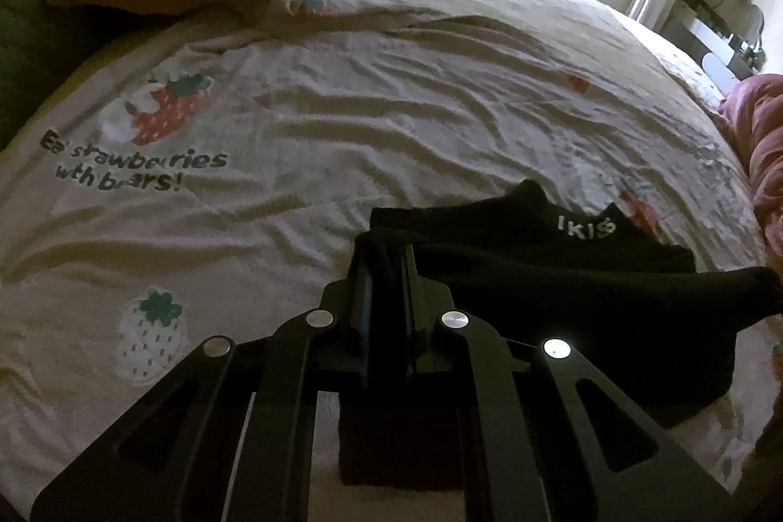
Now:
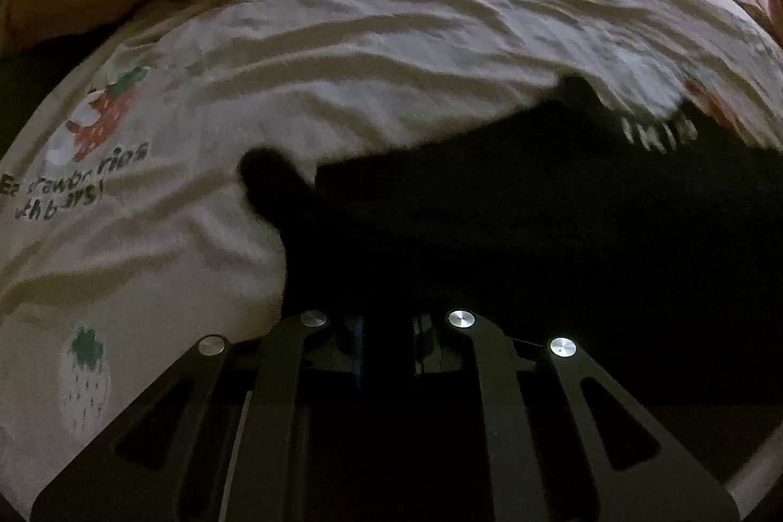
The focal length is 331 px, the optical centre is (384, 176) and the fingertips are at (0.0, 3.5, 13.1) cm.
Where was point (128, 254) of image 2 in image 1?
[214, 242]
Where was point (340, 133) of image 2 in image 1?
[380, 190]
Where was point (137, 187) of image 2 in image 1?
[219, 190]
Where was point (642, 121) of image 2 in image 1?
[574, 216]
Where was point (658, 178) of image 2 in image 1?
[567, 255]
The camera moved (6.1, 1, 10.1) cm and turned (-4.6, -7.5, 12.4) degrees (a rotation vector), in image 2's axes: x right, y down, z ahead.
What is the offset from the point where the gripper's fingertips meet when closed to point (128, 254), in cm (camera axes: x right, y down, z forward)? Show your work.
In image 1: (214, 242)
Lens distortion: too large to triangulate
Estimated depth ≈ 14.6 cm
Right of the camera ≈ -14.9 cm
Down from the camera ≈ 4.5 cm
From the fingertips = (right, down, depth) − fingertips = (-14.9, 4.5, 14.6) − (0.0, 3.5, 13.1) = (-14.9, 1.0, 1.5) cm
Would the fingertips close on that exact spot? no
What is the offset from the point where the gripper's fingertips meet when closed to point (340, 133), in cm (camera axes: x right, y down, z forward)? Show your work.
In image 1: (380, 190)
Lens distortion: small
With the camera's turn undone = (380, 190) rotated by (4.6, 7.5, -12.4) degrees = (423, 159)
Parallax in x = 423 − 340 = 83 px
Pixels from centre = 423 − 384 = 39 px
Depth = (focal length × move right − pixels from centre × move ahead) ÷ parallax = (331 × 6.1 − 39 × 10.1) ÷ 83 = (2019.1 − 393.9) ÷ 83 = 1625.2 ÷ 83 = 19.6 cm
Right of the camera = (x − centre x) × depth ÷ focal length = (340 − 384) × 19.6 ÷ 331 = -2.6 cm
Down from the camera = (y − centre y) × depth ÷ focal length = (133 − 176) × 19.6 ÷ 331 = -2.5 cm
From the fingertips = (right, down, depth) − fingertips = (-2.6, -2.5, 19.6) − (0.0, 3.5, 13.1) = (-2.6, -6.0, 6.5) cm
Would the fingertips close on that exact spot? no
